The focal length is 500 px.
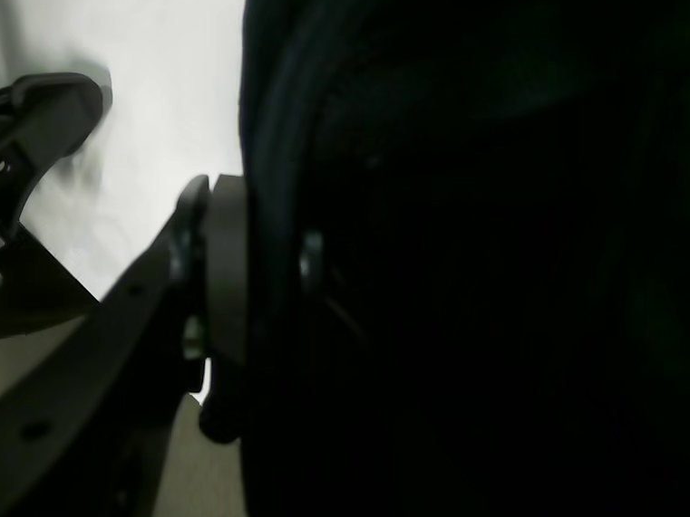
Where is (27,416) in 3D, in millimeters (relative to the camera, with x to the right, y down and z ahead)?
(-38, 19, 55)

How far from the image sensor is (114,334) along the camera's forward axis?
0.233 feet

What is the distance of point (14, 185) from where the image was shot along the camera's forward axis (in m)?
0.254

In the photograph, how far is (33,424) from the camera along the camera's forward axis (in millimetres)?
54

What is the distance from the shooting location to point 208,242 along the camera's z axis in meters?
0.093

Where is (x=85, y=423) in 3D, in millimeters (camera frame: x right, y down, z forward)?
(-31, 20, 55)

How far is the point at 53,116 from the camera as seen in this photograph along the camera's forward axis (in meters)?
0.263

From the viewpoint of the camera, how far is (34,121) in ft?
0.843

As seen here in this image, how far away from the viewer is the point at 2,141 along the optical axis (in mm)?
247

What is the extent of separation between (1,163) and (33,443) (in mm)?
262

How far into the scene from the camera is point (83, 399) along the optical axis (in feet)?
0.191

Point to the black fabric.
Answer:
(539, 249)
